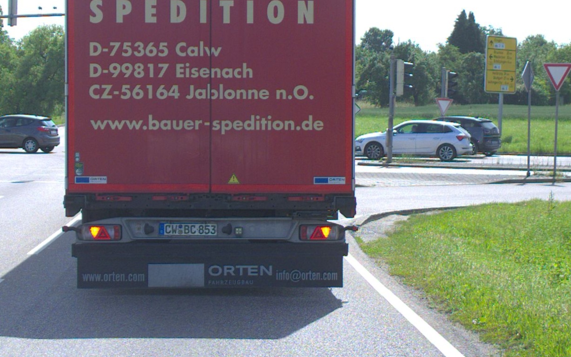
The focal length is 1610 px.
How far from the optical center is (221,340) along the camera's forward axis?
11.5 meters

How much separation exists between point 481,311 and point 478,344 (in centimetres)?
168

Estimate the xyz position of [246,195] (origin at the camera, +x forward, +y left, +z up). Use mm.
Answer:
(13928, 337, -147)

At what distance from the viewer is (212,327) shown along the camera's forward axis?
1220 cm

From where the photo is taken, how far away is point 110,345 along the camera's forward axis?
11128 millimetres

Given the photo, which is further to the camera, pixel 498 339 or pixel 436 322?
pixel 436 322

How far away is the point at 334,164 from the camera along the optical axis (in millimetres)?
13946

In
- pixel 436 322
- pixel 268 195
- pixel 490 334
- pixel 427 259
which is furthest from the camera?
pixel 427 259

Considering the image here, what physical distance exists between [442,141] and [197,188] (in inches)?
1784

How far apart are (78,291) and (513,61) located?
5888 centimetres

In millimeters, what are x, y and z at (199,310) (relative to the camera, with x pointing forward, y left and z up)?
(13249, 711, -1082)

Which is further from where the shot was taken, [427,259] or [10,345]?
[427,259]

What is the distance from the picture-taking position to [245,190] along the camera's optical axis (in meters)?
13.9

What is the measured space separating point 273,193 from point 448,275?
118 inches

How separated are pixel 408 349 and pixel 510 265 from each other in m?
7.42

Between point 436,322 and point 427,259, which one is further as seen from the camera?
point 427,259

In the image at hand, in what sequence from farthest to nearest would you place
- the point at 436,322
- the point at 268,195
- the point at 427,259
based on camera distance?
the point at 427,259 → the point at 268,195 → the point at 436,322

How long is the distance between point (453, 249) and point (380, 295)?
470cm

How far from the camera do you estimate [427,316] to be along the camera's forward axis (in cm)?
1312

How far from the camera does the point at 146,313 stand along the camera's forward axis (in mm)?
13277

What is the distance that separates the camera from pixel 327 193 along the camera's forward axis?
14.0 meters

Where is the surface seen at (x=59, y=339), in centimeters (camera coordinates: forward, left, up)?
(1147, 161, -115)

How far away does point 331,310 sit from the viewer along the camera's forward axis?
13.6 meters
